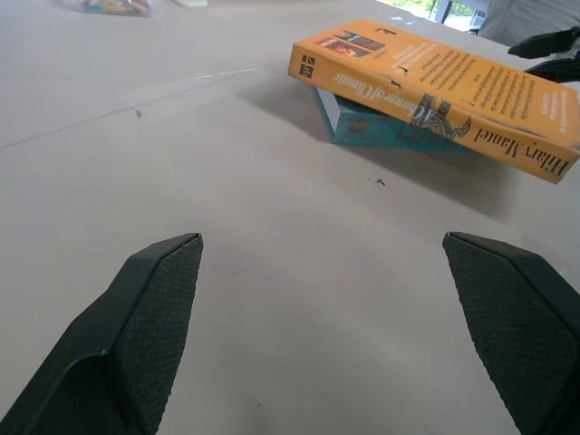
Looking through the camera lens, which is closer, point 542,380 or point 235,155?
point 542,380

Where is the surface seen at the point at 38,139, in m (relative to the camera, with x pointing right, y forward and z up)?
(-0.177, 0.249, 0.057)

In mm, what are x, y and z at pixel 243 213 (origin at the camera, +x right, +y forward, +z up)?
(-29, 228, 4)

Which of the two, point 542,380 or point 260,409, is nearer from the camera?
point 542,380

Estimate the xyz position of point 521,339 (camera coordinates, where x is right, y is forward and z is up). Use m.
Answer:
(0.045, 0.069, -0.023)

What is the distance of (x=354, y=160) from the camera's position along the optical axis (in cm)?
29.8

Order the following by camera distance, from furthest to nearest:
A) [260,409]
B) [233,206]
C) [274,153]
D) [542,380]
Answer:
[274,153], [233,206], [260,409], [542,380]

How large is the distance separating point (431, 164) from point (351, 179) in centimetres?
8.9

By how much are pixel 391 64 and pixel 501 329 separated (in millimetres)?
281

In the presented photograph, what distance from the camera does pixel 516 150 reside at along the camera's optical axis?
254 millimetres

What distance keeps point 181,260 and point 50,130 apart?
240mm

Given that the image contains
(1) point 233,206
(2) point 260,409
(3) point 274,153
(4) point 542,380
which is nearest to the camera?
(4) point 542,380

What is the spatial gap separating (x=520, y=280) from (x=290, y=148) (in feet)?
0.79

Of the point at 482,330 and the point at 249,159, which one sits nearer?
the point at 482,330

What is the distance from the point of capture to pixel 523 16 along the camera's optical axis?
949mm

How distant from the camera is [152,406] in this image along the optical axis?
0.221 ft

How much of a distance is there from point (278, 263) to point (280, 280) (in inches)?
0.49

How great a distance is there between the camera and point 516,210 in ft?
0.94

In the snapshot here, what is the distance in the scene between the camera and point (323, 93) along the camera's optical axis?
1.134 feet

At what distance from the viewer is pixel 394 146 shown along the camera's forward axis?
1.057 feet

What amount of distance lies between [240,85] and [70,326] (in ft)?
1.11

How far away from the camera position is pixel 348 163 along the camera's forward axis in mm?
293

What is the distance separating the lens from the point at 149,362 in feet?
0.22
